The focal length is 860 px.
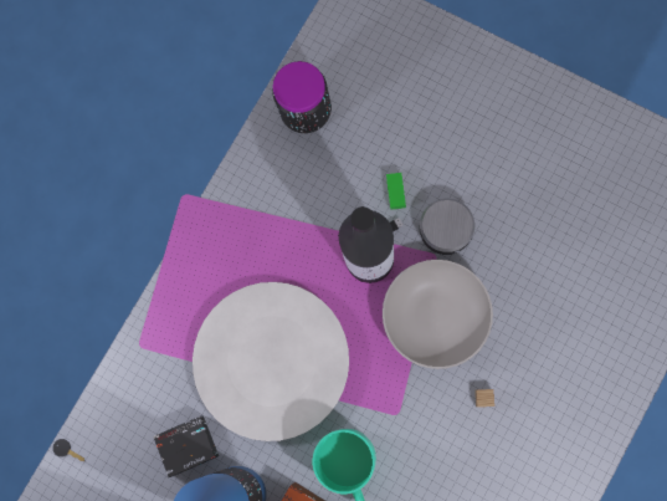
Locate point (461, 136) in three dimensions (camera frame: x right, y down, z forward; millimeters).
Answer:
(207, -185, 1389)

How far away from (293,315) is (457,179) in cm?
34.0

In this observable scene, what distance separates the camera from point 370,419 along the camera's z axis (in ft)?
4.323

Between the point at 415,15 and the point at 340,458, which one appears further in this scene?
the point at 415,15

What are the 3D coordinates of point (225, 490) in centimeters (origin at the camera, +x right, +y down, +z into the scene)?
(-13.7, 30.3, 107.9)

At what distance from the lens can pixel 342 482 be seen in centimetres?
129.9

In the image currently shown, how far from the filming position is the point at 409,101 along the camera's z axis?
140.6cm

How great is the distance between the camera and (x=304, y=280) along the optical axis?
4.471 feet

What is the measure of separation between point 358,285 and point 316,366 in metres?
0.143

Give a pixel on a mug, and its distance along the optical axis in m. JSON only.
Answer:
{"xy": [345, 463], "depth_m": 1.304}

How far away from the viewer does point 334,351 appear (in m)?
1.325

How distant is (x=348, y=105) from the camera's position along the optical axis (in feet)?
4.633

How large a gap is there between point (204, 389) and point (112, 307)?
954mm

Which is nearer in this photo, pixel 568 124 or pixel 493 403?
pixel 493 403

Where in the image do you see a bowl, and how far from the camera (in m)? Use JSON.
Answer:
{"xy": [437, 313], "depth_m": 1.334}

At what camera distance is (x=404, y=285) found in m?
1.329

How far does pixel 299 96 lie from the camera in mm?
1305

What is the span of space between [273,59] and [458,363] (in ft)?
4.166
